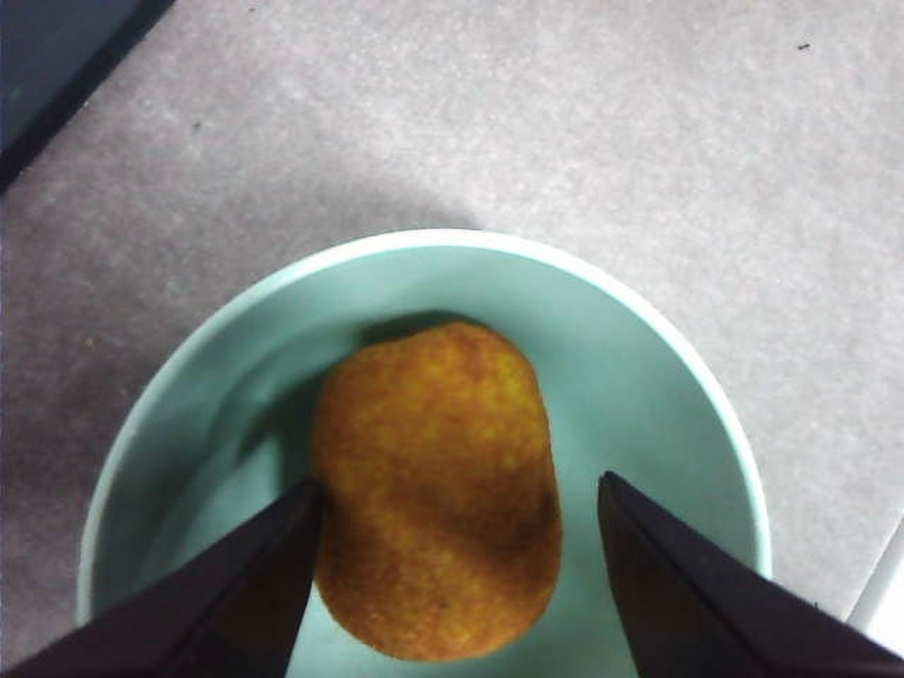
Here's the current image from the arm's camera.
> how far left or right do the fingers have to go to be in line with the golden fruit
Left by 0.6 cm.
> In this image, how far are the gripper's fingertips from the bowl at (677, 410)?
Approx. 4.7 cm.
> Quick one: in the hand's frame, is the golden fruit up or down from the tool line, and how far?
Up by 0.4 cm.
